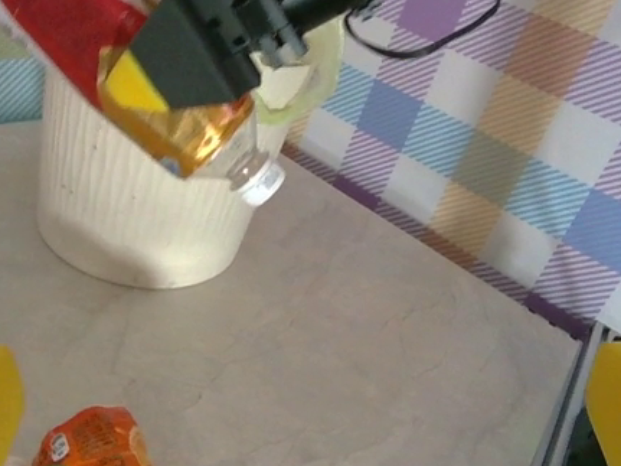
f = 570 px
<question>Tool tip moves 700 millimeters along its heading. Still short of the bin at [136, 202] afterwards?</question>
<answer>No</answer>
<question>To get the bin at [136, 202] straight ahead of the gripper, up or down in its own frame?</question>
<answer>Down</answer>
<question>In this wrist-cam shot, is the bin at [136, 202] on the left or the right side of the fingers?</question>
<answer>Left</answer>
